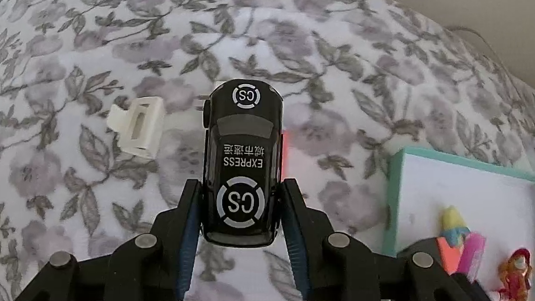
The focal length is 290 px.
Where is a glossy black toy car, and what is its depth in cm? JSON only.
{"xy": [243, 162], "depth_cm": 10.4}
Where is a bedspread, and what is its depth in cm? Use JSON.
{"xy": [52, 55], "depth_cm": 30.3}
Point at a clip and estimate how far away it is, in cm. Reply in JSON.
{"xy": [138, 129], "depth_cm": 23.9}
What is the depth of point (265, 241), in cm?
10.6
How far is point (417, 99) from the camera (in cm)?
29.5
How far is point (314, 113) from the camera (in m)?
0.286
